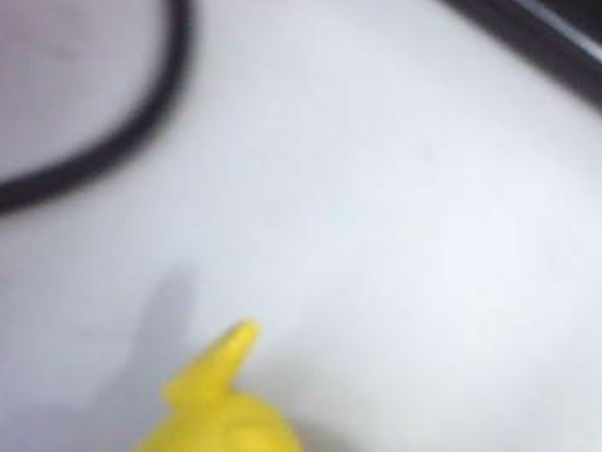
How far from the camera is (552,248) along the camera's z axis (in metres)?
0.125

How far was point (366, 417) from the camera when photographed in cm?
11.2

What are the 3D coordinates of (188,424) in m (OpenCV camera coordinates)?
(-0.013, 0.023, 0.089)

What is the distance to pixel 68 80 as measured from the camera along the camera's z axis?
0.361 feet

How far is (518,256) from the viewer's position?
12.3cm

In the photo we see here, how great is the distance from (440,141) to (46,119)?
57 mm

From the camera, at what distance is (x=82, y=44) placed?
11.1 centimetres

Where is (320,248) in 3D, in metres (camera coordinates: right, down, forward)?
(0.003, 0.003, 0.115)

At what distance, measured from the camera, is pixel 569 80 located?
0.132 metres

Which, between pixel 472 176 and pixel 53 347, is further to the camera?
pixel 472 176

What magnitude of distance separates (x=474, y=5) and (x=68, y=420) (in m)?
0.090

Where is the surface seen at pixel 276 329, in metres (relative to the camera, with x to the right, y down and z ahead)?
(-0.004, 0.015, 0.111)

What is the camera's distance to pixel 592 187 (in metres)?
0.129

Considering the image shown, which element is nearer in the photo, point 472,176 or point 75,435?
point 75,435

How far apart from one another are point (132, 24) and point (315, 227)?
0.037 metres

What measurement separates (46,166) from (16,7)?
0.070ft

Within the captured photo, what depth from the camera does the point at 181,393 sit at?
94mm

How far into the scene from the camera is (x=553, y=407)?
4.71 inches

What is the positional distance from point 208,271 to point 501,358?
0.048 m

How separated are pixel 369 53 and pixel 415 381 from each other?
0.052 metres
